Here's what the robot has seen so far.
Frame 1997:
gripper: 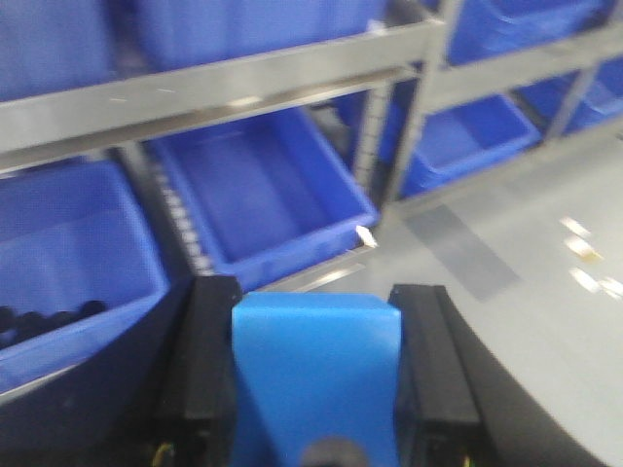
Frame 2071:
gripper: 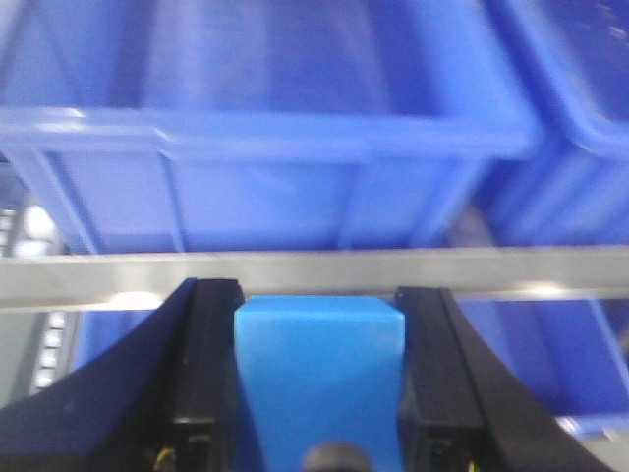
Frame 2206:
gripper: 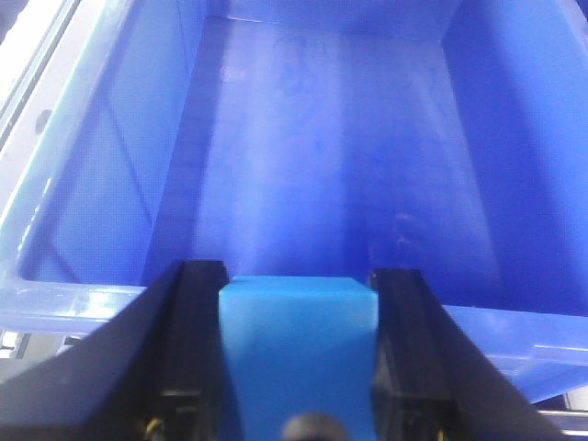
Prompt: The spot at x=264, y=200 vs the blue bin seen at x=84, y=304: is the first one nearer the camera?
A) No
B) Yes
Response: A

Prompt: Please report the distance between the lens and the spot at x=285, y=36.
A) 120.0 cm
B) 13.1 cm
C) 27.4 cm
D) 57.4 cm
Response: D

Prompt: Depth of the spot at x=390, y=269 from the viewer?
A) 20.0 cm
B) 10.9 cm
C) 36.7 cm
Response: B

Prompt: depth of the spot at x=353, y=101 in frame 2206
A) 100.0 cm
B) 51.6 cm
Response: B

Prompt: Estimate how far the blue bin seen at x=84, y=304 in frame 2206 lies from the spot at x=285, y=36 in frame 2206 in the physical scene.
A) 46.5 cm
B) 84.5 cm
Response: A

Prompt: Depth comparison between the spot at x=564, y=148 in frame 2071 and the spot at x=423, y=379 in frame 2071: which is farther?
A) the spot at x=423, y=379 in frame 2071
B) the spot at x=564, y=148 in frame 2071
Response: B

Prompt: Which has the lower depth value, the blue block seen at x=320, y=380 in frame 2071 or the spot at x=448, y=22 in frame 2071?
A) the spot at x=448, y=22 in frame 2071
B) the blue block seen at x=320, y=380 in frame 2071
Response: B

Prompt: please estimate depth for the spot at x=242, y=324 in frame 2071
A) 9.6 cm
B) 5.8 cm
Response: A

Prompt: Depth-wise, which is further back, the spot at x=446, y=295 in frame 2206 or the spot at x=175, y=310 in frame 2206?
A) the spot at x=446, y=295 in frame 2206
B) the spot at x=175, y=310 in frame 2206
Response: A

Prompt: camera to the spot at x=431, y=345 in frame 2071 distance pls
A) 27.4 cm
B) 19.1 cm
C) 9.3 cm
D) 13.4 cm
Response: C

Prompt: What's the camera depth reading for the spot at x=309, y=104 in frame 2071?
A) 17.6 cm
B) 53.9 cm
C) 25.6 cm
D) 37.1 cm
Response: B

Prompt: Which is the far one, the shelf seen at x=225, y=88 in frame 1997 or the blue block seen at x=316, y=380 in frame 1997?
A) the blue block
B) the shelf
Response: B

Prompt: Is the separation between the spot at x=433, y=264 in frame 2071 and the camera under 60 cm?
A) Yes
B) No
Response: A

